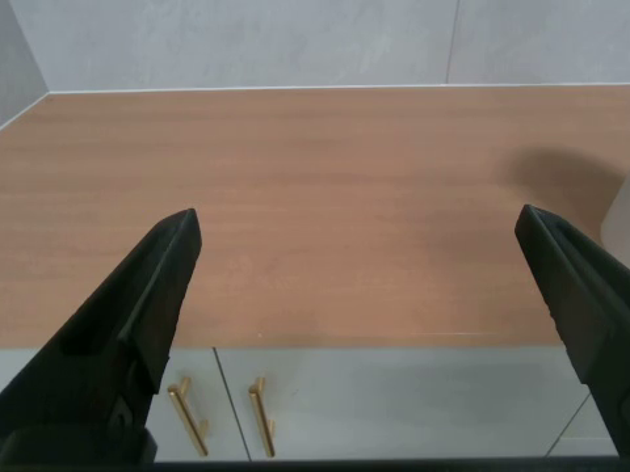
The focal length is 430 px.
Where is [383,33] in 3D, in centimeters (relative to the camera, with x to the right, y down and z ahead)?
(13.0, -37.9, 78.4)

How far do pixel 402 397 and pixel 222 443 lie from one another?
0.816ft

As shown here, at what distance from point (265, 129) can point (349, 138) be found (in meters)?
0.143

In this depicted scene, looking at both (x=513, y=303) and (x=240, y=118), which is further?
(x=240, y=118)

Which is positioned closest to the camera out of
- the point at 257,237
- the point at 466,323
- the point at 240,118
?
the point at 466,323

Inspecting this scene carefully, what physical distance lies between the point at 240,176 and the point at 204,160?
78 mm

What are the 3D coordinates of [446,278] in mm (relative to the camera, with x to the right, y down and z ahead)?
(135, 43, 426)

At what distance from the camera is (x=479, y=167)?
0.600 meters

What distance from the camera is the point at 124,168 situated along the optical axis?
617mm

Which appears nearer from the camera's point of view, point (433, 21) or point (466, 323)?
point (466, 323)

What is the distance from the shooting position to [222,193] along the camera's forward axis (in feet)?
1.831

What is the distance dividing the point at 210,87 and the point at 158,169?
1.059ft

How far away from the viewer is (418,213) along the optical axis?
1.692 feet

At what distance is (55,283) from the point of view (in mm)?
436

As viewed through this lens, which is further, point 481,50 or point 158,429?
point 481,50

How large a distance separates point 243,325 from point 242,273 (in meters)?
0.069

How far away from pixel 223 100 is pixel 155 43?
16.3 cm

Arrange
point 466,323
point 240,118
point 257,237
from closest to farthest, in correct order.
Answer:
point 466,323
point 257,237
point 240,118

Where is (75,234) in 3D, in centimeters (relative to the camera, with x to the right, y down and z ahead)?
(-27.8, -0.2, 50.0)

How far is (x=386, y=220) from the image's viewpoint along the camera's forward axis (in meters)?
0.503

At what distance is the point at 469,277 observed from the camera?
1.402 ft

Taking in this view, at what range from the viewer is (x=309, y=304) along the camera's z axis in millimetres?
403

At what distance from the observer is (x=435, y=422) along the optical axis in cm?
51.4
